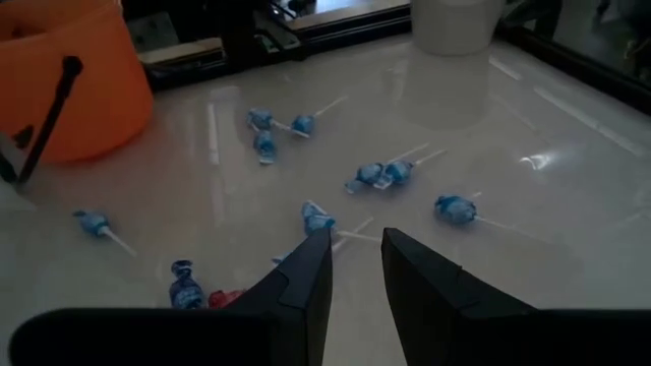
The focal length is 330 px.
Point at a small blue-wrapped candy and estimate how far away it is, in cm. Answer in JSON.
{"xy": [455, 208], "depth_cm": 24.7}
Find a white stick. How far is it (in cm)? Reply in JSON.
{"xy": [105, 229], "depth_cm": 27.9}
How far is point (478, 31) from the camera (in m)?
0.436
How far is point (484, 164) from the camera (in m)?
0.299
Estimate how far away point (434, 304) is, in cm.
6.7
